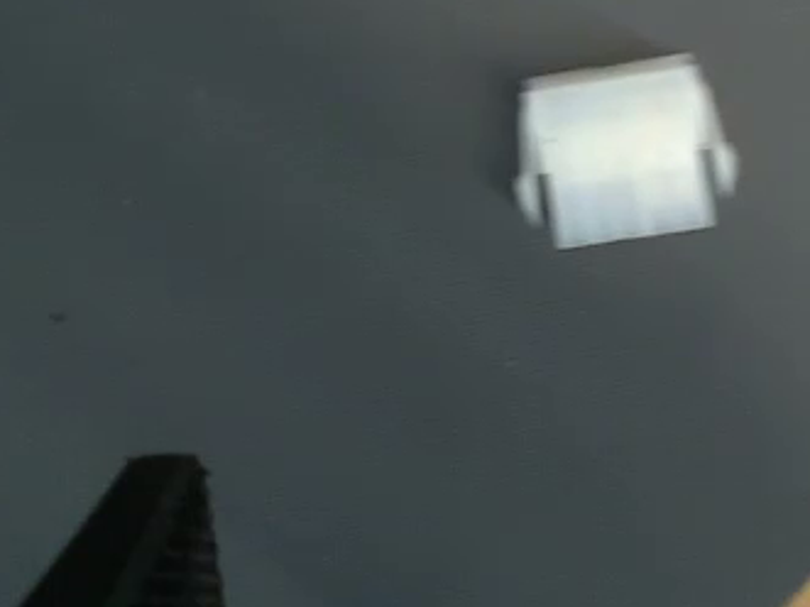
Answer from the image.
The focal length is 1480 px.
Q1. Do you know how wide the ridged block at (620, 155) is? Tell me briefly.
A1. Probably around 3.0cm.

